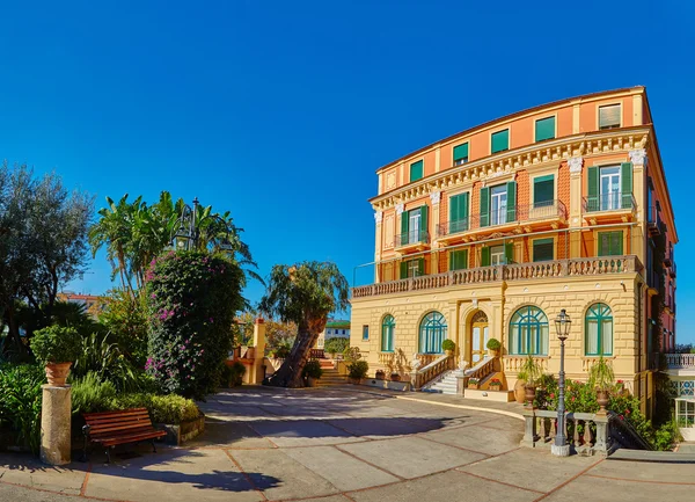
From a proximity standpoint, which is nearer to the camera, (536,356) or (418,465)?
(418,465)

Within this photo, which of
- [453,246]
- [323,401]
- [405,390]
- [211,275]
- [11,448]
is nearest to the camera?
[11,448]

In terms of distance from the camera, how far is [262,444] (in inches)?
446

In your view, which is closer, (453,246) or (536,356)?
(536,356)

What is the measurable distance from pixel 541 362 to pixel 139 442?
59.4ft

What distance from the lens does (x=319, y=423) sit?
14398mm

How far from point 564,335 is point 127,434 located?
9.55 metres

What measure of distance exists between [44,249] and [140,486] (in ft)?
33.7

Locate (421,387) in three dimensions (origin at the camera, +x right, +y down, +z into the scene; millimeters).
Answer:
(3414, 6343, 25266)

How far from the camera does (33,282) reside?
16.7 meters

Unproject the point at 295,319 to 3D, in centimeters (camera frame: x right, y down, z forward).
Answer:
(-264, 350, 2791)

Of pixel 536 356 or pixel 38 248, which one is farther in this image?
pixel 536 356

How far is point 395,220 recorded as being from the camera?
3488cm

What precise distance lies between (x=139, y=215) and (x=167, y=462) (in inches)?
734

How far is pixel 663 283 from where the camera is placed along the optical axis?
30.5 meters

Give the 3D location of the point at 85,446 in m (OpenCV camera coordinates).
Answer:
(-4.44, 3.31, 9.22)

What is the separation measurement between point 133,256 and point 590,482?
24.3 metres

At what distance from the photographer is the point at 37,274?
16781 millimetres

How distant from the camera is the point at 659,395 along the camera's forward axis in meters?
27.2

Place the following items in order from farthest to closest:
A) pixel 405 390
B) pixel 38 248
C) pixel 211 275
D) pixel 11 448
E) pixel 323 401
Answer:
pixel 405 390 > pixel 323 401 > pixel 38 248 > pixel 211 275 > pixel 11 448

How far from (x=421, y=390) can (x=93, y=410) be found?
17326 mm

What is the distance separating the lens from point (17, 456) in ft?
30.0

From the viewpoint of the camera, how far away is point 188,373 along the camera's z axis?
1222 centimetres
